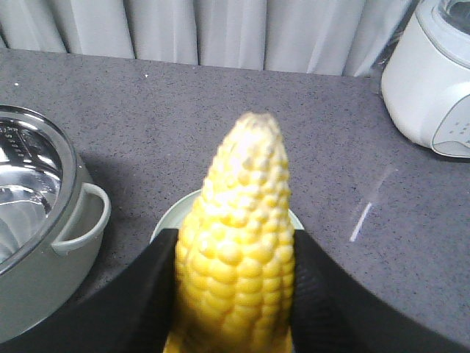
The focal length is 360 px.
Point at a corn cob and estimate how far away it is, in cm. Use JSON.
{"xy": [236, 244], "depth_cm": 9.9}
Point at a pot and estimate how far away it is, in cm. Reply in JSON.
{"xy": [54, 213], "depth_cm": 34.8}
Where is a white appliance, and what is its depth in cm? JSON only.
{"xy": [427, 73], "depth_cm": 51.9}
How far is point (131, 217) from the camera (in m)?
0.49
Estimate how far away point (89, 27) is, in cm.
66.7
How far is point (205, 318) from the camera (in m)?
0.10
